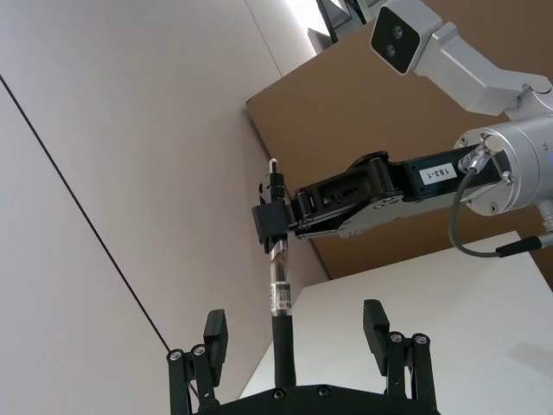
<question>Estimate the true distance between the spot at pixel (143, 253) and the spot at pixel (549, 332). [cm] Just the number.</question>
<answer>64.3</answer>
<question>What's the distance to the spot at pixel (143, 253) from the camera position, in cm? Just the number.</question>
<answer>58.9</answer>
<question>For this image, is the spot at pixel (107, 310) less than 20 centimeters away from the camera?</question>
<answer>no</answer>
